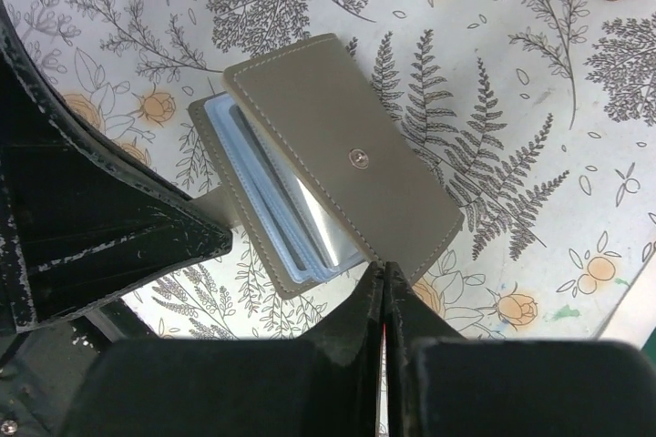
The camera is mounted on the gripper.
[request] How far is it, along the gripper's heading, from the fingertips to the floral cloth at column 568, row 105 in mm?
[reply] around 79 millimetres
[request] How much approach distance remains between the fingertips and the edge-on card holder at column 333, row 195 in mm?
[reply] around 23 millimetres
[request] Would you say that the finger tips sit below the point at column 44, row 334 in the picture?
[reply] no
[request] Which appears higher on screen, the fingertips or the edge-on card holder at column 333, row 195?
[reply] the edge-on card holder at column 333, row 195
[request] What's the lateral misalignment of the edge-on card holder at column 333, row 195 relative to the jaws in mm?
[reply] left 20 millimetres
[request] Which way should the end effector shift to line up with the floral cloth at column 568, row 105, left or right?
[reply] right
